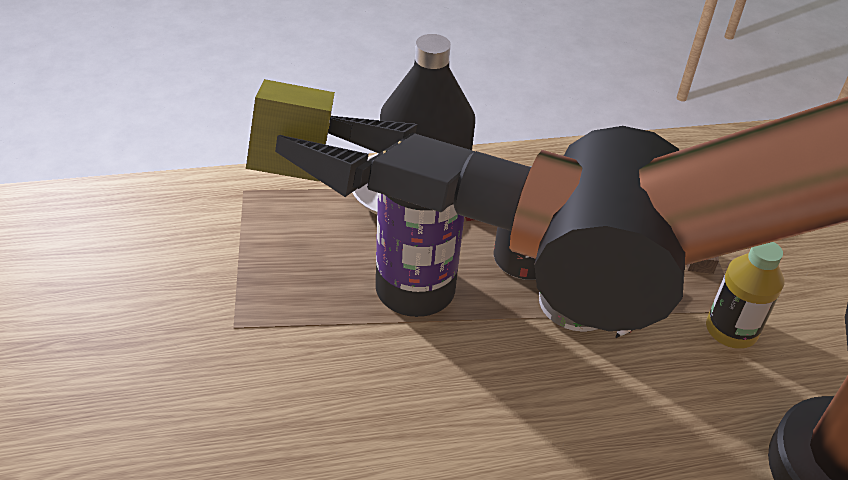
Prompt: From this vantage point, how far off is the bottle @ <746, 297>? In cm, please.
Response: 93.2

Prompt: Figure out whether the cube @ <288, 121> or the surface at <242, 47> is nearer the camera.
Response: cube @ <288, 121>

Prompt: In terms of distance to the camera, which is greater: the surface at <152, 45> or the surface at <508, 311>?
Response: surface at <152, 45>

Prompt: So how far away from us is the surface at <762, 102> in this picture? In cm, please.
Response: 254.4

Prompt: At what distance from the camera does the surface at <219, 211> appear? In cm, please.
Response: 108.9

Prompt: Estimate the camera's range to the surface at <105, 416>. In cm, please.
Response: 88.4

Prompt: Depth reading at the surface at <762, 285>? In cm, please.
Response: 92.3

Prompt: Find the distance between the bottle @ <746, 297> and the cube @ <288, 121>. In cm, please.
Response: 49.8

